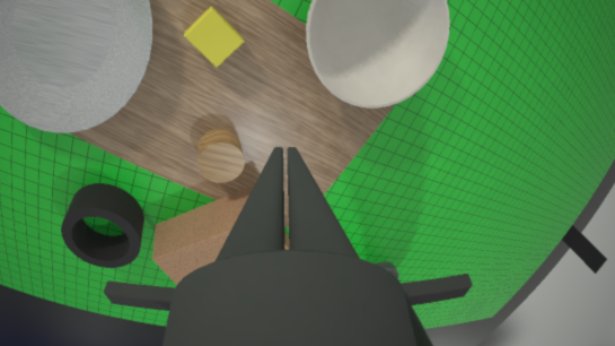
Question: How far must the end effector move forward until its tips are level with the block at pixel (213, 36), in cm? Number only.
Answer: 17

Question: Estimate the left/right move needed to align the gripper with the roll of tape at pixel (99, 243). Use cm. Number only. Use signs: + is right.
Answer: -25

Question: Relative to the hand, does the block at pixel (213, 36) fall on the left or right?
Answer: left

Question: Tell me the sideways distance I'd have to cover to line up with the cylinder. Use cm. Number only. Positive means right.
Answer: -7

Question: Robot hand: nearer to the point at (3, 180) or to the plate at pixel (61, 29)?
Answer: plate at pixel (61, 29)

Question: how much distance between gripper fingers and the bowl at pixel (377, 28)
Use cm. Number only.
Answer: 25

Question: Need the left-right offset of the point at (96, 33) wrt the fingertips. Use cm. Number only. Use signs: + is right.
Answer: -19

